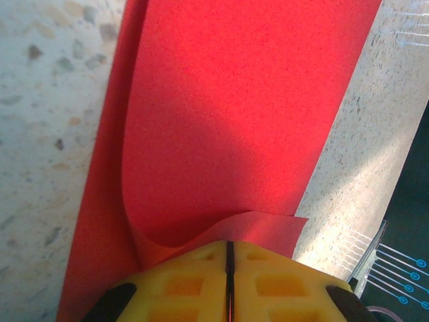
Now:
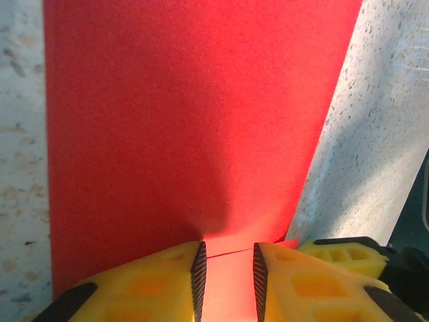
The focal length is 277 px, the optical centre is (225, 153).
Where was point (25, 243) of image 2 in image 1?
moved
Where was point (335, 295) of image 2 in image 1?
on the gripper
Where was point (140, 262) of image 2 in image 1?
on the gripper
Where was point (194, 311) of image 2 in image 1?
on the gripper
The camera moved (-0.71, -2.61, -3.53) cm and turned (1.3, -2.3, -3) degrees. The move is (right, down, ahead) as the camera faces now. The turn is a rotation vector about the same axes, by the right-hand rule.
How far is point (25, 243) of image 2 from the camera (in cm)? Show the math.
Same point in image 1: it moved, so can't triangulate
Depth: about 5.4 cm
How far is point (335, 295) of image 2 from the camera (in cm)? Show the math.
Same point in image 1: it moves with the camera, so can't triangulate
Depth: about 6.2 cm
